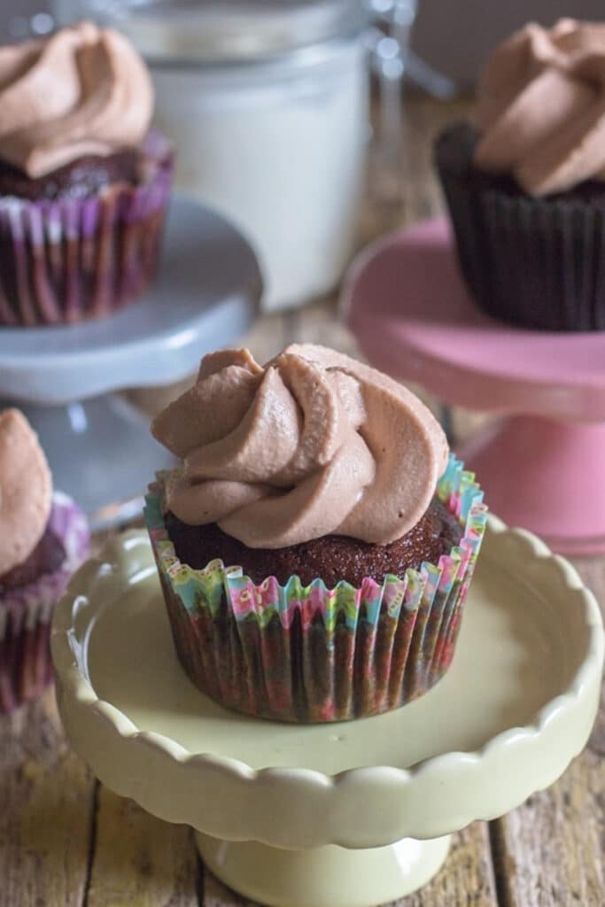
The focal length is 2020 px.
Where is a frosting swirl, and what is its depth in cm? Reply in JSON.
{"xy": [301, 450], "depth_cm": 40.8}
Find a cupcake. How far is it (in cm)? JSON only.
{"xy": [311, 535], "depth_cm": 40.8}
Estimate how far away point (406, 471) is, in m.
0.412
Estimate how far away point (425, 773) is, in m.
0.395
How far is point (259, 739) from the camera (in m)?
0.420
